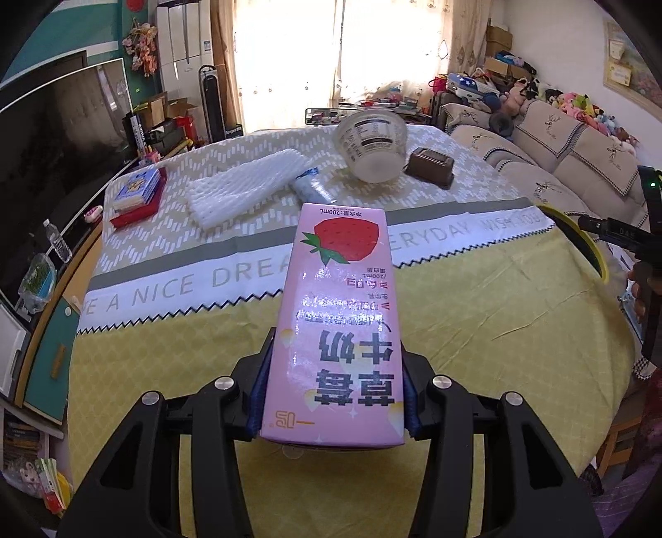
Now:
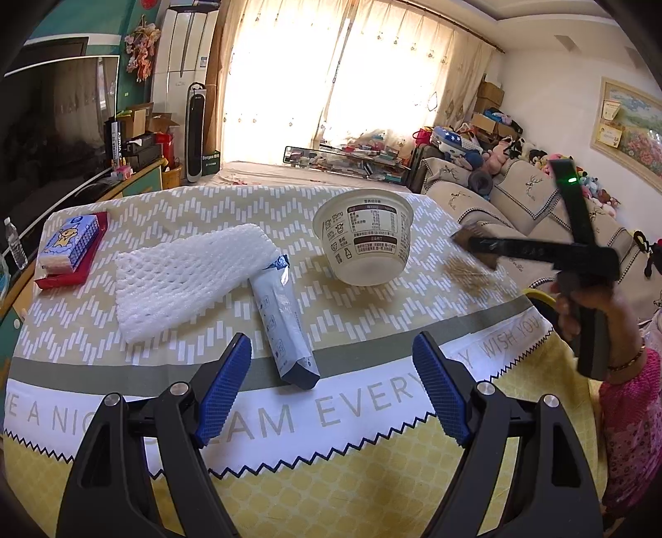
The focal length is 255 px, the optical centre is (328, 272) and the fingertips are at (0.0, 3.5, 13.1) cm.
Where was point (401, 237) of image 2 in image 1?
[395, 139]
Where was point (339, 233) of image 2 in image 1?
[350, 141]
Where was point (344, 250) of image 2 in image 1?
[355, 151]
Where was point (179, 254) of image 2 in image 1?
[236, 175]
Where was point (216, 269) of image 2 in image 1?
[265, 176]
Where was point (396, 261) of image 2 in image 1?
[394, 155]
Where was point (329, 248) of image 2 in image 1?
[346, 153]
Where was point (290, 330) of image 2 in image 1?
[326, 199]
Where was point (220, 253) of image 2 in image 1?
[267, 168]
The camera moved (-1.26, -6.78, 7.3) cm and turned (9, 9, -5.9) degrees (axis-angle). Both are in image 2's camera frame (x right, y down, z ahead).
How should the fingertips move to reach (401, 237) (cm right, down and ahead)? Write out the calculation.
Same point in image 1: (395, 139)
Lens distortion: too large to triangulate
Depth by eye ≈ 18.9 cm
Right of the camera = (x - centre x) × depth / focal length = (401 - 328) × 18.9 / 255 = 5.4 cm
Down from the camera = (y - centre y) × depth / focal length = (237 - 272) × 18.9 / 255 = -2.6 cm
Offset = (right, down, depth) - fingertips = (5.4, -2.6, 18.9) - (0.0, 3.5, 13.1) = (5.4, -6.1, 5.8) cm
If I closed now, would that point be between the fingertips? no
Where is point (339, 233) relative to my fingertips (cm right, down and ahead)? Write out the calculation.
Same point in image 1: (350, 141)
Lens distortion: too large to triangulate
Depth by eye ≈ 19.3 cm
Right of the camera = (x - centre x) × depth / focal length = (339 - 328) × 19.3 / 255 = 0.8 cm
Down from the camera = (y - centre y) × depth / focal length = (233 - 272) × 19.3 / 255 = -3.0 cm
Offset = (right, down, depth) - fingertips = (0.8, -3.0, 19.3) - (0.0, 3.5, 13.1) = (0.8, -6.5, 6.2) cm
If I closed now, would that point be between the fingertips? no
